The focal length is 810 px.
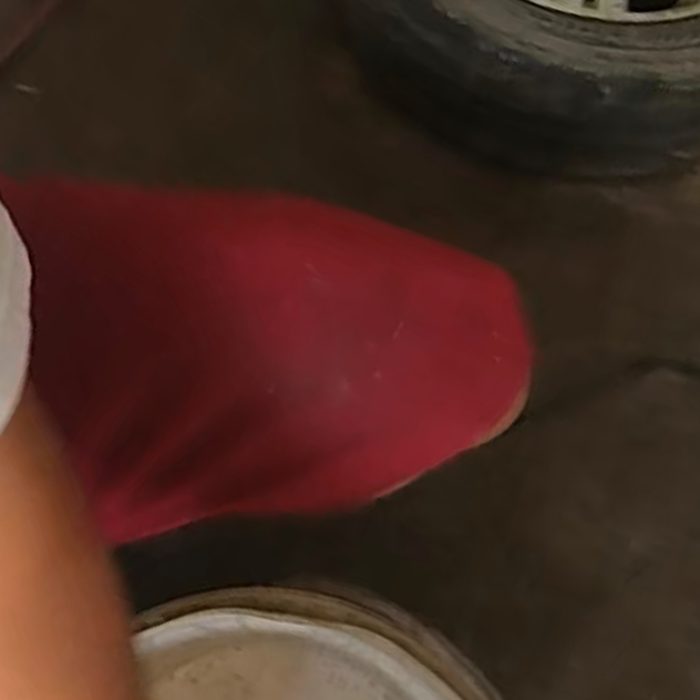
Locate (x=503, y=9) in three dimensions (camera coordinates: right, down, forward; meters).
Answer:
(0.145, -0.323, 0.746)

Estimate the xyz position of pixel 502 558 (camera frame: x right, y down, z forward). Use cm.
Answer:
(13.8, 18.7, 75.2)

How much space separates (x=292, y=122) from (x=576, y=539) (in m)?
0.54

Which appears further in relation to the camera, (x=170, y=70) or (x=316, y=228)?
(x=170, y=70)

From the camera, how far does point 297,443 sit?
43.5 cm

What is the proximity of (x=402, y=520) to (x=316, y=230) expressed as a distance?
15.34 inches

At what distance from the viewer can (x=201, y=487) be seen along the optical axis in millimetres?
439

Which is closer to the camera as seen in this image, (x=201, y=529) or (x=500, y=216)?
(x=201, y=529)

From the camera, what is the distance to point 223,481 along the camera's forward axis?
1.441ft

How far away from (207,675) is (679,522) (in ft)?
1.51

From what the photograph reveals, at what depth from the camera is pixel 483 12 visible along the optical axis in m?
0.74

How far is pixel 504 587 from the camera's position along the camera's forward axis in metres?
0.74

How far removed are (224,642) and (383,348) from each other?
298 mm

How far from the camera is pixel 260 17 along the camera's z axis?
98.9 centimetres

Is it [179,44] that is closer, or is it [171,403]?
[171,403]

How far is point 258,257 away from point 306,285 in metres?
0.03

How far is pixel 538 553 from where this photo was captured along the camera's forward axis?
2.487 ft

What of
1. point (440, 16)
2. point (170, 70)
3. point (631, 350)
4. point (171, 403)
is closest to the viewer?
point (171, 403)

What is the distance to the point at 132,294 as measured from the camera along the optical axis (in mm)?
431

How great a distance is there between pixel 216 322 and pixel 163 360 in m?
0.03

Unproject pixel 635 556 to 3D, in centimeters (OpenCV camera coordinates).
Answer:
(26.4, 18.9, 76.9)

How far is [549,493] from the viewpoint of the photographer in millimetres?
781

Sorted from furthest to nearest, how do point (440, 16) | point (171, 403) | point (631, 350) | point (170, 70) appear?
point (170, 70) → point (631, 350) → point (440, 16) → point (171, 403)
